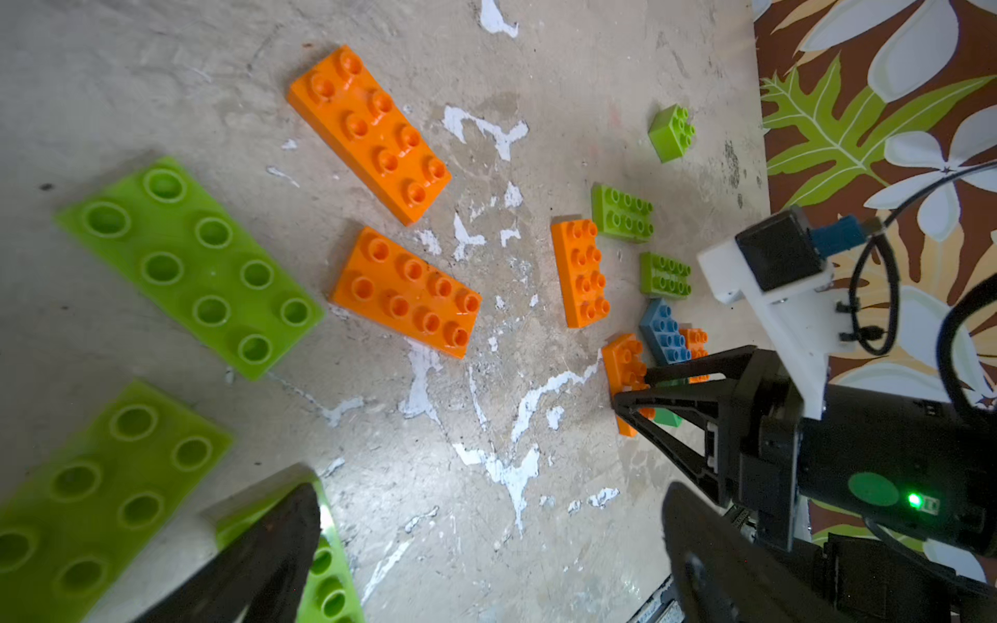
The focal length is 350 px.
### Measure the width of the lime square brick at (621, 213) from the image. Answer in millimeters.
Roughly 34mm.

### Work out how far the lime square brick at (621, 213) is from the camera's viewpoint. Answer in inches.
Roughly 10.3in.

